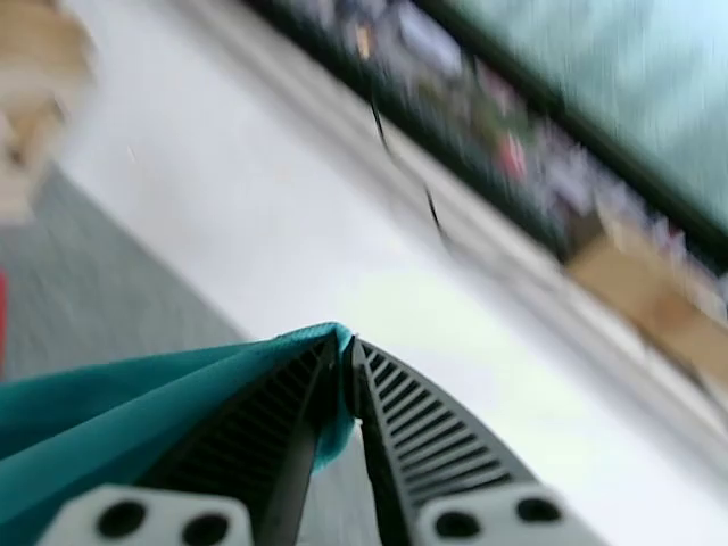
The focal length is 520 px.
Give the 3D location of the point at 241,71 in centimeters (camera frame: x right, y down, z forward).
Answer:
(-10.9, -18.9, 49.5)

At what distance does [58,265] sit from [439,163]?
1.162 feet

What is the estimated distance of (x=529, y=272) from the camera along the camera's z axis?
0.438 meters

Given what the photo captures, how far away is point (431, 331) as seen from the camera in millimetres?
507

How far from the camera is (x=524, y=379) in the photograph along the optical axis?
1.609 ft

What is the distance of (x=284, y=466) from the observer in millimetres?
90

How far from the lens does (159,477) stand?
8.2 cm

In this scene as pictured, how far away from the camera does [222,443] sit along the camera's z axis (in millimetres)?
91

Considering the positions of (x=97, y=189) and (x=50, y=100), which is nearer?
(x=50, y=100)

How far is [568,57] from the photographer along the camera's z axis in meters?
0.797

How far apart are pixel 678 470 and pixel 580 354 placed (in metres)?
0.144

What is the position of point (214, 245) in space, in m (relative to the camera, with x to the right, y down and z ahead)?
(-0.152, -0.025, 0.554)

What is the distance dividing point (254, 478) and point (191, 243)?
507mm

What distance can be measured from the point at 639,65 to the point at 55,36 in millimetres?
753

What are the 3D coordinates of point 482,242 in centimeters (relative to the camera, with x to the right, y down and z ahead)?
(11.5, -2.3, 46.5)

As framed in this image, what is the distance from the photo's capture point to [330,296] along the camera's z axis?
529mm

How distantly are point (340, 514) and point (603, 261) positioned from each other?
30.5cm

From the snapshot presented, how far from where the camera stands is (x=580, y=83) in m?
0.802

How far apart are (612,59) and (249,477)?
2.851 ft
